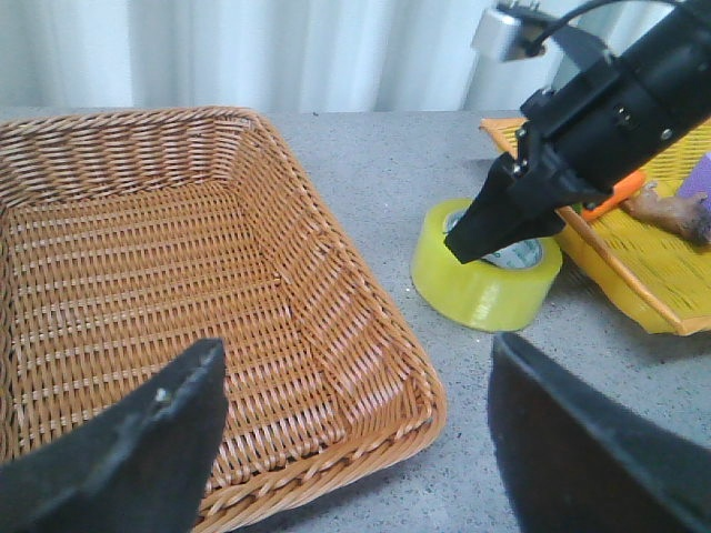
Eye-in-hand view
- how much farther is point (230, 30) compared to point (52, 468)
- About 0.54 meters.
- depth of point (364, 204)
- About 0.52 meters.
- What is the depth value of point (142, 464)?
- About 0.07 meters.
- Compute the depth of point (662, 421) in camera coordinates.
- About 0.39 meters.
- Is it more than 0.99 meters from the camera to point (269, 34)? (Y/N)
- N.
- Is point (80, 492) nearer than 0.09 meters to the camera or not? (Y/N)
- Y.
